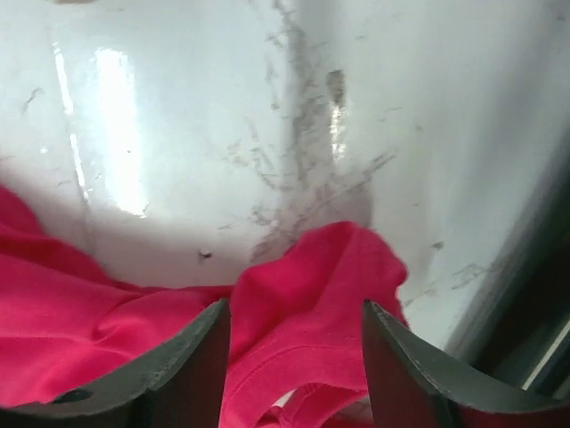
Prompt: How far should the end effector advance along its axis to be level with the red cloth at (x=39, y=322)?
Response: About 1.1 cm

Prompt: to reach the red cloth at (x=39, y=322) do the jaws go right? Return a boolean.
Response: False

